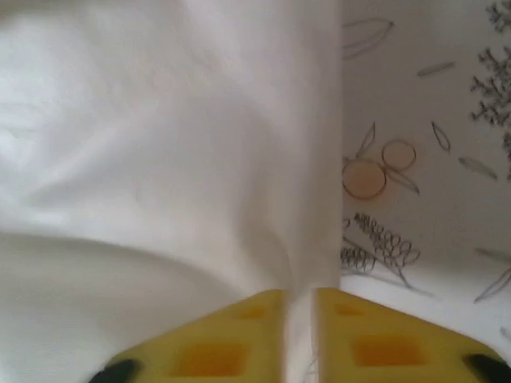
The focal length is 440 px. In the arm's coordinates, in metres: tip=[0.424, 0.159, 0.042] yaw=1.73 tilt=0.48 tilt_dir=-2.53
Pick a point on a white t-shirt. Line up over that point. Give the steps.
White t-shirt: at (158, 132)
Where the gripper would land: (319, 275)
Gap right in the image ≈ -0.045 m
Gap up in the image ≈ 0.040 m
Image right, in the arm's axes = (cos(yaw), sin(yaw)) = (cos(1.73), sin(1.73)) = (-0.159, 0.987)
Image up, in the arm's axes = (-sin(yaw), cos(yaw)) = (-0.987, -0.159)
Move = gap right × image right + gap up × image up = -0.045 × (-0.159, 0.987) + 0.040 × (-0.987, -0.159) = (-0.032, -0.051) m
New position = tip + move = (0.424, 0.159) + (-0.032, -0.051) = (0.392, 0.108) m
Distance to move = √((-0.032)² + (-0.051)²) = 0.060 m
Lined up already (within 0.02 m)? 0.060 ≥ 0.02, so no
